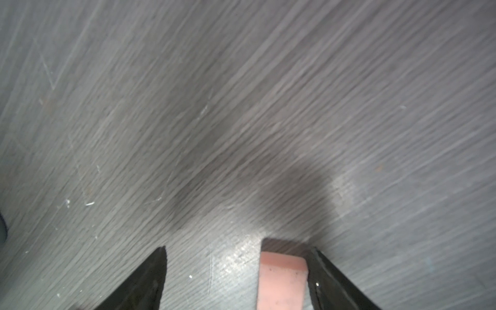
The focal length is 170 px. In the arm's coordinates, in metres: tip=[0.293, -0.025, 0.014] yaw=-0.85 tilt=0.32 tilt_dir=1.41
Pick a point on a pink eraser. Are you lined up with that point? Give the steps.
Pink eraser: at (281, 281)
Going straight down, the gripper lands at: (243, 248)
Offset right in the image ≈ 0.022 m
Offset up in the image ≈ -0.009 m
Image right, in the arm's axes = (cos(yaw), sin(yaw)) = (cos(-0.85), sin(-0.85)) = (0.660, -0.751)
Image up, in the arm's axes = (-sin(yaw), cos(yaw)) = (0.751, 0.660)
Move = offset right * image right + offset up * image up = 0.022 * (0.660, -0.751) + (-0.009) * (0.751, 0.660) = (0.008, -0.022) m
Goal = tip + move = (0.293, -0.025) + (0.008, -0.022) = (0.301, -0.047) m
Distance to move = sqrt(0.008^2 + (-0.022)^2) = 0.023 m
Lined up (within 0.02 m)? 0.023 >= 0.02, so no
